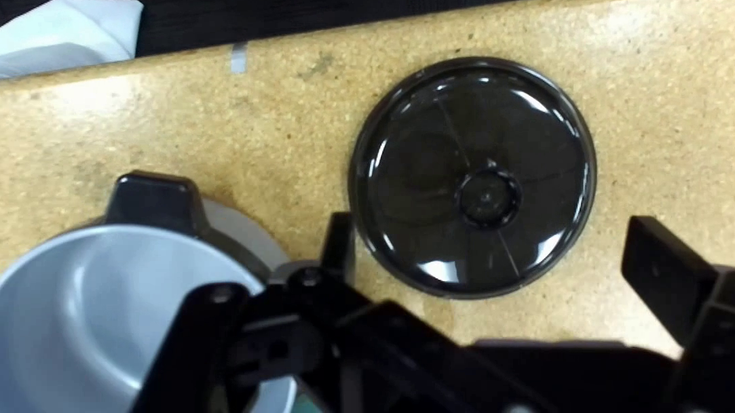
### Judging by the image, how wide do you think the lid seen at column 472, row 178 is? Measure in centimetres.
12.2 cm

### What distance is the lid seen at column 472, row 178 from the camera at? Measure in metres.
0.244 m

